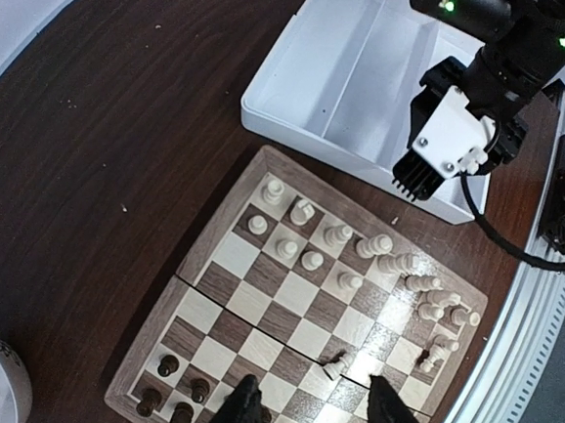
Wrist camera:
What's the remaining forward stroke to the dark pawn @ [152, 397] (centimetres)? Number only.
8.2
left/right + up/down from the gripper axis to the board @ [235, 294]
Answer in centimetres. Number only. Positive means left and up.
6.8, -8.1
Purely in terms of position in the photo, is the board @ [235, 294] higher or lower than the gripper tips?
higher
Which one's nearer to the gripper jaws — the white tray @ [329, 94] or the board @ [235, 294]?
board
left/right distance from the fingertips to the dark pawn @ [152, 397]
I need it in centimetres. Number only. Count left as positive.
13.7
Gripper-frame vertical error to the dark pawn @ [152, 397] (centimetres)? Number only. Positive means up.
-14.2
